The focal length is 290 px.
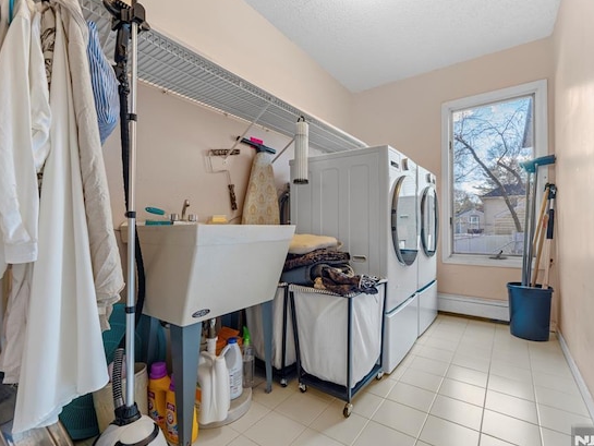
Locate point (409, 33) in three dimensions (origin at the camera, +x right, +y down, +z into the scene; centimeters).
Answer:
(109, -184, 283)

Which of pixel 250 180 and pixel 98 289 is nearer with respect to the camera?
pixel 98 289

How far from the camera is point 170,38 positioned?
4.04ft

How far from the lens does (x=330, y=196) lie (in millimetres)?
2205

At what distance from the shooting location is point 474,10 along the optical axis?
256 centimetres

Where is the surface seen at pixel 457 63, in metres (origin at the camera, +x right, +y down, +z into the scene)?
(1.84, -1.83, 3.37)

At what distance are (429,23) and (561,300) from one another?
2.76 m

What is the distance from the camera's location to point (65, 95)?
0.85 meters

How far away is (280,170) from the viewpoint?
2.73 m

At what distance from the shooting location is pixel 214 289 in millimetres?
1347

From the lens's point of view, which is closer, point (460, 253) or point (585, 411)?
point (585, 411)

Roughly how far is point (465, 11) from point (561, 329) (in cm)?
290

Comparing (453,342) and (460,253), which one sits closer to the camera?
(453,342)

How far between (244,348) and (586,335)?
2.02 m

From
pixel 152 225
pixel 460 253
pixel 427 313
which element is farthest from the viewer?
pixel 460 253

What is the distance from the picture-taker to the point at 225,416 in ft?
4.75

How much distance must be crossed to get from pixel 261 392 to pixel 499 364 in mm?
1766

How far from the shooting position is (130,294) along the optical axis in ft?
3.63

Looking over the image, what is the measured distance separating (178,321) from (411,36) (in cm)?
324

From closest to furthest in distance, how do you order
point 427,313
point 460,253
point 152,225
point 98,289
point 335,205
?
point 98,289, point 152,225, point 335,205, point 427,313, point 460,253

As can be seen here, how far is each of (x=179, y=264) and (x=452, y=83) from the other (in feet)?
11.9

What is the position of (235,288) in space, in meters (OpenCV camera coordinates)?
(-0.31, 0.33, 1.47)

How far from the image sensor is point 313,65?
327 centimetres
